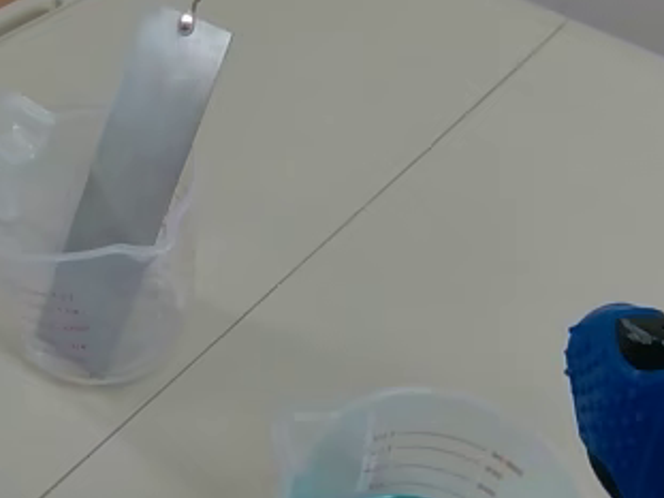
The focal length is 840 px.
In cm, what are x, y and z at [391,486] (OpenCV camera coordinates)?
(2.1, 8.4, 29.1)

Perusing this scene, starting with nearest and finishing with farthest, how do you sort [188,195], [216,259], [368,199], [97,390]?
[188,195] < [97,390] < [216,259] < [368,199]

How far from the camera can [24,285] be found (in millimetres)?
298

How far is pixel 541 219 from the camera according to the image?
0.458 metres

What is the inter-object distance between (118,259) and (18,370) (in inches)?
4.17

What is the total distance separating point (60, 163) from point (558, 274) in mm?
248

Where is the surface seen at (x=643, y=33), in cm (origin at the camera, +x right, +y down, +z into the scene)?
(26.0, -17.9, 71.7)

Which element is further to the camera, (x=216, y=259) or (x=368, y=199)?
(x=368, y=199)

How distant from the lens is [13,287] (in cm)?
30.4

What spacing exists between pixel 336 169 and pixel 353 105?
5.9cm

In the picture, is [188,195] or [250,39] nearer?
[188,195]

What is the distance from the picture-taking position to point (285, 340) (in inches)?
15.22

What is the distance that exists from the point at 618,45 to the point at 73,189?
0.389m

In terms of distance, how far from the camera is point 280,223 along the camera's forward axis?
43.8 centimetres

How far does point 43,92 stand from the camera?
0.491 metres

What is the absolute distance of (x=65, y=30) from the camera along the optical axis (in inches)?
21.01

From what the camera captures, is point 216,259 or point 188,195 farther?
point 216,259

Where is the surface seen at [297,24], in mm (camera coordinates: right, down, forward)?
(-23, -147, 563)

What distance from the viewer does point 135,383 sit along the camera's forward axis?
1.185 feet

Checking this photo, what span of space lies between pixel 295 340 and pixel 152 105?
0.125 meters

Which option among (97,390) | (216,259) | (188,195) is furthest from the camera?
(216,259)

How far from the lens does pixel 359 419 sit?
0.863 feet

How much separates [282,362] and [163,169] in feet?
0.342
